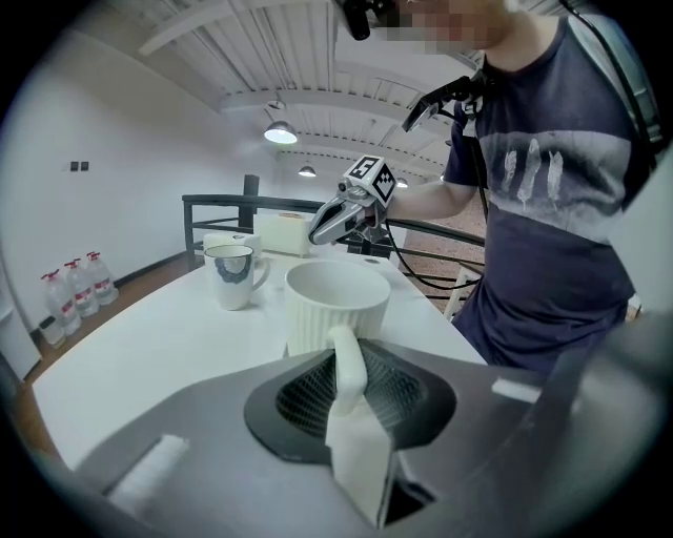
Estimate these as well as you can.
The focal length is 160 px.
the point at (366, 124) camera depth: 2.160 m
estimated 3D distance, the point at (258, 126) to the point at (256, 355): 3.945 m
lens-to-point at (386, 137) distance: 2.446 m
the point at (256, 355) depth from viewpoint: 0.160 m
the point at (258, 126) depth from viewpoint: 2.354 m
